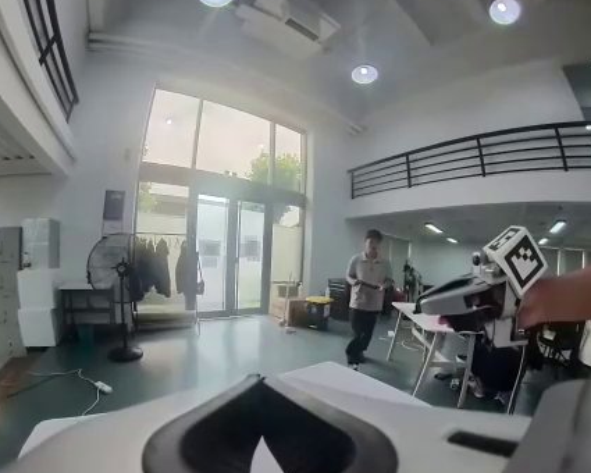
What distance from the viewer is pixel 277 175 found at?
4.828m

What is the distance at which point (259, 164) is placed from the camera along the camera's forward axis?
4.535 m

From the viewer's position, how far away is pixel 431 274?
688.8 centimetres

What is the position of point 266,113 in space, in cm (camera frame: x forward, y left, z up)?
(471.1, 60.1, 291.6)

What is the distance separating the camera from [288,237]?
4857mm

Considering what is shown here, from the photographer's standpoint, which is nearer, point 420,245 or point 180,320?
point 180,320

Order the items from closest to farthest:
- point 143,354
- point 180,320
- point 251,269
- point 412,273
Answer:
point 143,354
point 180,320
point 251,269
point 412,273

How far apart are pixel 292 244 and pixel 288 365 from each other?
120.36 inches

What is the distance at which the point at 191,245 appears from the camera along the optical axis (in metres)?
3.397

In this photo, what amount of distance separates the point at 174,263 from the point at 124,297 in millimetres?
934

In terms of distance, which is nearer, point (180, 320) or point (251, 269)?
point (180, 320)

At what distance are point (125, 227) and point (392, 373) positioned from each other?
13.533ft

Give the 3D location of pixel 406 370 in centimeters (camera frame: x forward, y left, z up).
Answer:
(214.2, -142.7, -156.0)

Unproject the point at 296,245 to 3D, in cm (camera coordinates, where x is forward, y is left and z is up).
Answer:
(500.5, -3.7, -20.9)

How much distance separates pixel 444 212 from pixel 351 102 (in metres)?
3.710

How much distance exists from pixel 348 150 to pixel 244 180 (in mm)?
3451

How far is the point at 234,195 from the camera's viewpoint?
13.369 feet

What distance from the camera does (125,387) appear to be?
3.850ft

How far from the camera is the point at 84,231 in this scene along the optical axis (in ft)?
6.985

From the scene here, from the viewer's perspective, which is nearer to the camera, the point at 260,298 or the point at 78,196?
the point at 78,196

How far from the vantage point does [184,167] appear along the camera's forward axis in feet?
11.353

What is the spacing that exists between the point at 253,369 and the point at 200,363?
613 millimetres

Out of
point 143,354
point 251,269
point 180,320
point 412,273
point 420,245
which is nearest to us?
point 143,354
